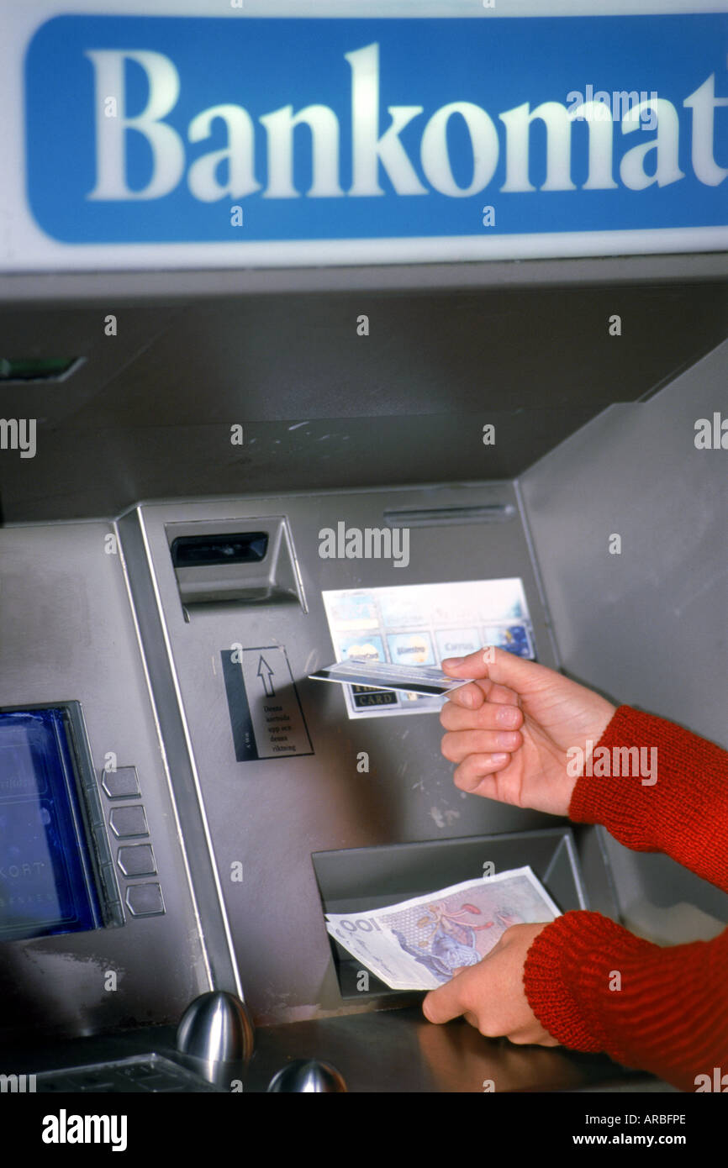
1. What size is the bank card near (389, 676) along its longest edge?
3.6 inches
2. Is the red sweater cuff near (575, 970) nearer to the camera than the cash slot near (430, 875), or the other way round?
The red sweater cuff
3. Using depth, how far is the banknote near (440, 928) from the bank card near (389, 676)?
6.2 inches
